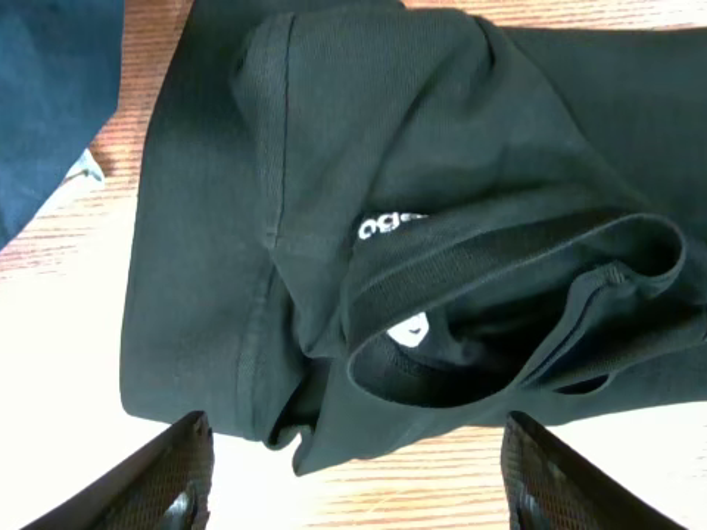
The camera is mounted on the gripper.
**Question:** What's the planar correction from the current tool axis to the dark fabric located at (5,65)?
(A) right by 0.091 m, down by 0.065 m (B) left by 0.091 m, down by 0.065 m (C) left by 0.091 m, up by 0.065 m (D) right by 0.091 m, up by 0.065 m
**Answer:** (C) left by 0.091 m, up by 0.065 m

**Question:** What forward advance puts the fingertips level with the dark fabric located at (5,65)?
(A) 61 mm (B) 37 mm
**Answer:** (A) 61 mm

